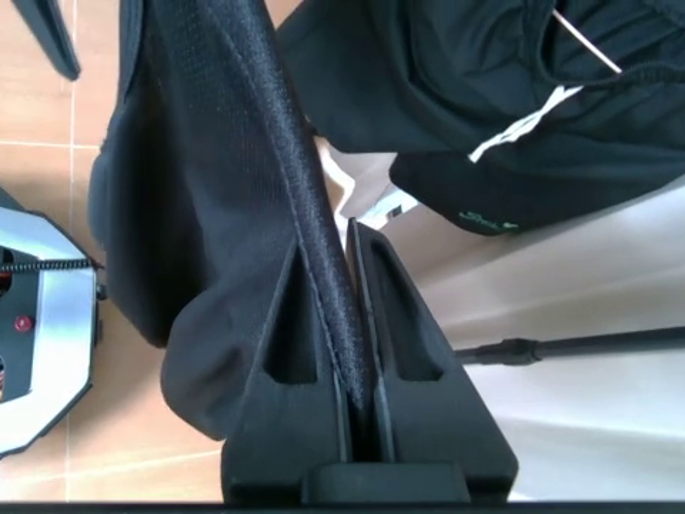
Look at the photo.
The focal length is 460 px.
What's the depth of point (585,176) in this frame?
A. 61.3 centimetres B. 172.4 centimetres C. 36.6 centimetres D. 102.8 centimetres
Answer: A
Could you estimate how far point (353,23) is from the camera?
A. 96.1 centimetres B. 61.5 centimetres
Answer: B
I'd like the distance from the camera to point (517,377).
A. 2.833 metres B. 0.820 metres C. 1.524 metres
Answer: B
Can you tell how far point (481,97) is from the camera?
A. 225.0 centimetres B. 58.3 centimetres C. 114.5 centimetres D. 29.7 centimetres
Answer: B
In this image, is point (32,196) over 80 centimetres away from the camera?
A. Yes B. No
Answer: A
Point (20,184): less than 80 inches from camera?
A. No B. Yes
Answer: B
